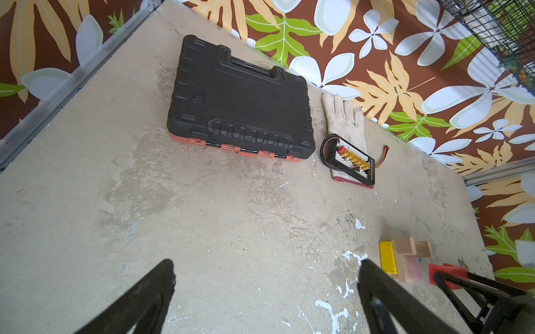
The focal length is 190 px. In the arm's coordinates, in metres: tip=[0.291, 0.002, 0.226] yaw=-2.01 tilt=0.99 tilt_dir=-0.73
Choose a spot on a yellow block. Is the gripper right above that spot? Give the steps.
Yellow block: pixel (388, 257)
Where the gripper would land: (203, 268)
Offset right in the image ≈ 0.370 m
Offset up in the image ≈ 0.014 m
Image right, in the arm's axes = (cos(yaw), sin(yaw)) = (cos(-2.01), sin(-2.01)) = (-0.425, -0.905)
Image up, in the arm's axes = (-sin(yaw), cos(yaw)) = (0.905, -0.425)
Move = offset right × image right + offset up × image up = 0.370 × (-0.425, -0.905) + 0.014 × (0.905, -0.425) = (-0.145, -0.341) m
New position = tip + move = (0.291, 0.002) + (-0.145, -0.341) = (0.146, -0.339) m
Length of the move = √((-0.145)² + (-0.341)²) = 0.371 m
Lined up (within 0.02 m)? 0.371 ≥ 0.02, so no
